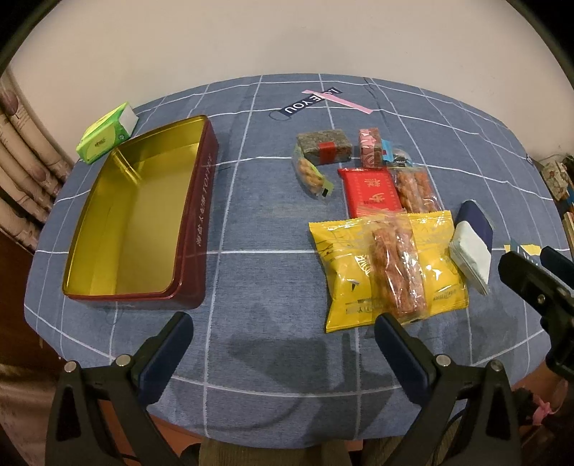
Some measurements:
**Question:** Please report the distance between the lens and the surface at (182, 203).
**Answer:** Around 241 millimeters.

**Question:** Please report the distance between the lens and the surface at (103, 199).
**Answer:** Around 237 millimeters.

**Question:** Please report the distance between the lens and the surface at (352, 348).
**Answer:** Around 163 millimeters.

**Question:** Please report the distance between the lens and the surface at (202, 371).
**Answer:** Around 161 millimeters.

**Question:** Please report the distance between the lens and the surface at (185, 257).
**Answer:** Around 163 millimeters.

